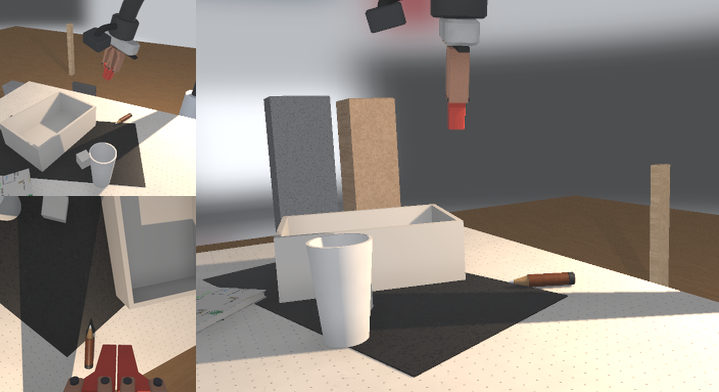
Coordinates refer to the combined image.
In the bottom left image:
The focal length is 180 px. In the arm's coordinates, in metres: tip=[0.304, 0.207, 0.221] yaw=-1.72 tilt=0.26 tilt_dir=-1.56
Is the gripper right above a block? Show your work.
Block: at (55, 208)
Going straight down, the gripper lands at: (89, 291)
Error right in the image ≈ -0.048 m
Error up in the image ≈ 0.128 m
Image right, in the arm's axes = (cos(yaw), sin(yaw)) = (cos(-1.72), sin(-1.72)) = (-0.149, -0.989)
Image up, in the arm's axes = (-sin(yaw), cos(yaw)) = (0.989, -0.149)
Move = error right × image right + error up × image up = -0.048 × (-0.149, -0.989) + 0.128 × (0.989, -0.149) = (0.134, 0.028) m
Goal = tip + move = (0.304, 0.207) + (0.134, 0.028) = (0.438, 0.235) m
Length of the move = √(0.134² + 0.028²) = 0.137 m
Lined up (within 0.02 m)? 0.137 ≥ 0.02, so no
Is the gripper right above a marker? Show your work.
Marker: at (89, 349)
Going straight down, the gripper lands at: (89, 291)
Error right in the image ≈ -0.002 m
Error up in the image ≈ -0.106 m
Image right, in the arm's axes = (cos(yaw), sin(yaw)) = (cos(-1.72), sin(-1.72)) = (-0.149, -0.989)
Image up, in the arm's axes = (-sin(yaw), cos(yaw)) = (0.989, -0.149)
Move = error right × image right + error up × image up = -0.002 × (-0.149, -0.989) + (-0.106) × (0.989, -0.149) = (-0.105, 0.018) m
Goal = tip + move = (0.304, 0.207) + (-0.105, 0.018) = (0.199, 0.225) m
Length of the move = √((-0.105)² + 0.018²) = 0.107 m
Lined up (within 0.02 m)? 0.107 ≥ 0.02, so no
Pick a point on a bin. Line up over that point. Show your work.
Bin: at (167, 246)
Going straight down, the gripper lands at: (89, 291)
Error right in the image ≈ 0.145 m
Error up in the image ≈ 0.084 m
Image right, in the arm's axes = (cos(yaw), sin(yaw)) = (cos(-1.72), sin(-1.72)) = (-0.149, -0.989)
Image up, in the arm's axes = (-sin(yaw), cos(yaw)) = (0.989, -0.149)
Move = error right × image right + error up × image up = 0.145 × (-0.149, -0.989) + 0.084 × (0.989, -0.149) = (0.061, -0.156) m
Goal = tip + move = (0.304, 0.207) + (0.061, -0.156) = (0.365, 0.051) m
Length of the move = √(0.061² + (-0.156)²) = 0.168 m
Lined up already (within 0.02 m)? 0.168 ≥ 0.02, so no
